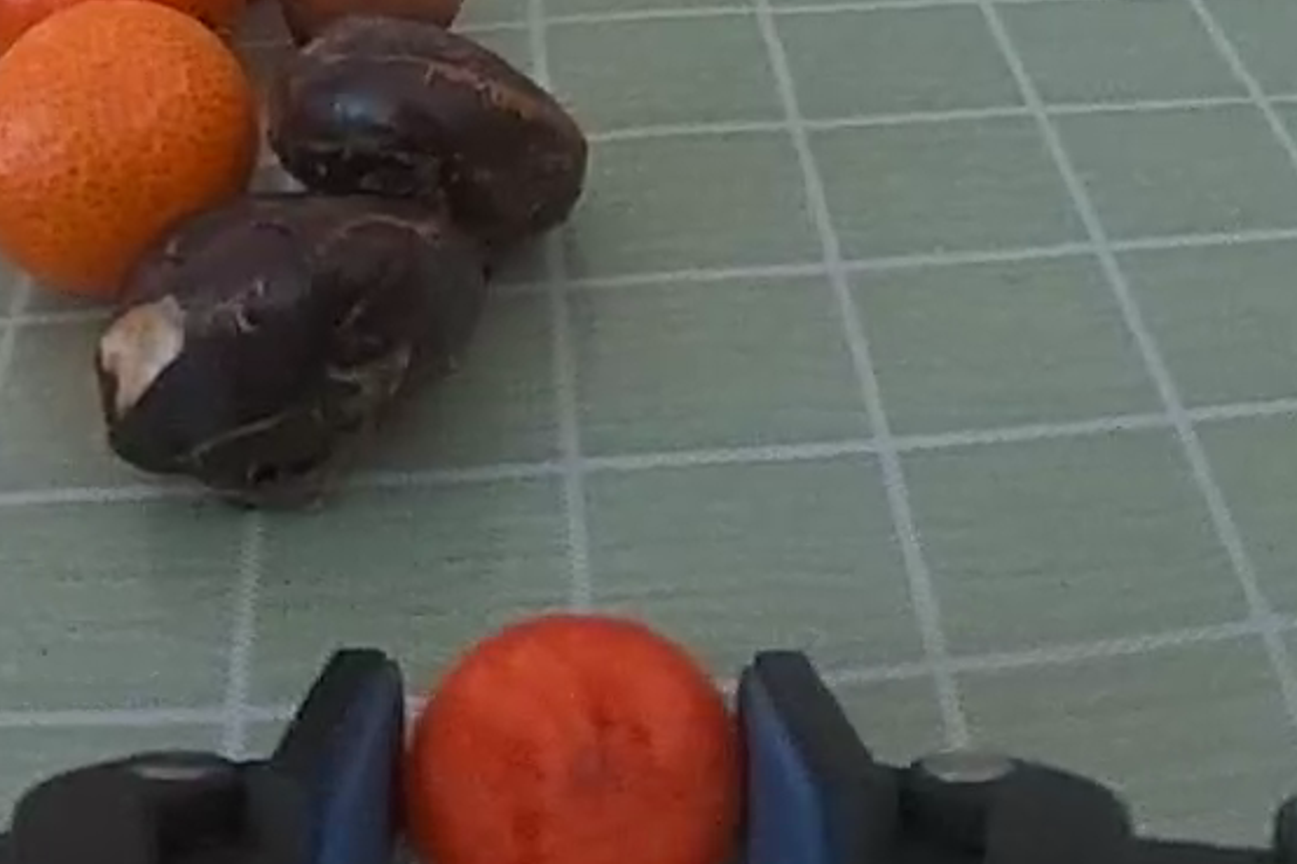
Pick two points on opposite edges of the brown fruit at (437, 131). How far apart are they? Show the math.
True size ≈ 3.9 cm
Endpoints: (280, 75), (584, 184)
Apparent size = √((584 − 280)² + (184 − 75)²) = 323 px
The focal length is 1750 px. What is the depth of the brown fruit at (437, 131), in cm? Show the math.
Depth = focal length × true size ÷ apparent size = 1750 × 3.9 ÷ 323 = 21.1 cm
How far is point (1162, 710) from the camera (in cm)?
16.5
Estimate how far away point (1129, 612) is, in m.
0.176
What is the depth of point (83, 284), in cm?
21.4
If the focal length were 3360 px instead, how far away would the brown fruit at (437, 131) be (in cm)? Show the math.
Depth = focal length × true size ÷ apparent size = 3360 × 3.9 ÷ 323 = 40.6 cm
